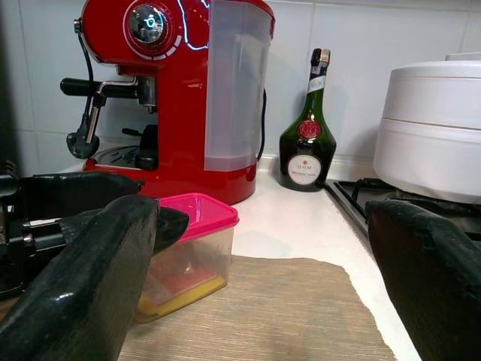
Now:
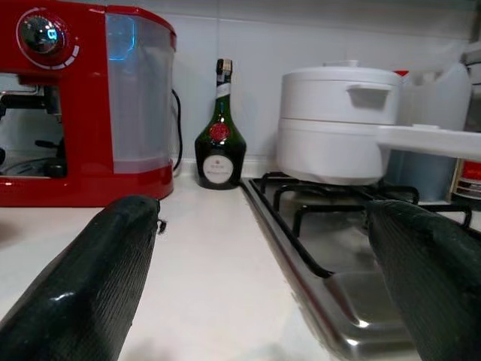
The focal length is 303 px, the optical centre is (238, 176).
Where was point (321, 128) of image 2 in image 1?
[442, 135]
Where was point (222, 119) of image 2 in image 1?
[312, 116]
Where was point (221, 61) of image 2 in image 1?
[318, 51]
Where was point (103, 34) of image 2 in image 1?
[206, 23]
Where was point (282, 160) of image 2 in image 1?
[382, 166]
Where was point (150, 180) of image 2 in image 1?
[238, 178]
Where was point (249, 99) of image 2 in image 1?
[339, 93]
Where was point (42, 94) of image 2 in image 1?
[136, 84]
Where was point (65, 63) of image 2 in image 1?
[166, 53]
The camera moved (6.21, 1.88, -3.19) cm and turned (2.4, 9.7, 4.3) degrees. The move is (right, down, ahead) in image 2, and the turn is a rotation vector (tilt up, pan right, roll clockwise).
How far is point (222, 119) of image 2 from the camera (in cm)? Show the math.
In image 1: (312, 116)
Lens distortion: small
Without the rotation = (312, 116) rotated by (-2.4, -9.7, -4.3) degrees = (255, 127)
Shift in x = 255 - 222 = 33 px
Pixels from centre = 255 - 238 = 17 px
Depth = (focal length * move right - pixels from centre * move ahead) / shift = (303 * 6.21 - 17 * (-3.19)) / 33 = (1881.63 - (-54.23)) / 33 = 1935.86 / 33 = 58.7 cm
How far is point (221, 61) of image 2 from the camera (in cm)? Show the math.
In image 1: (318, 51)
Lens distortion: small
Without the rotation = (318, 51) rotated by (-2.4, -9.7, -4.3) degrees = (256, 65)
Shift in x = 256 - 221 = 35 px
Pixels from centre = 256 - 238 = 18 px
Depth = (focal length * move right - pixels from centre * move ahead) / shift = (303 * 6.21 - 18 * (-3.19)) / 35 = (1881.63 - (-57.42)) / 35 = 1939.05 / 35 = 55.4 cm
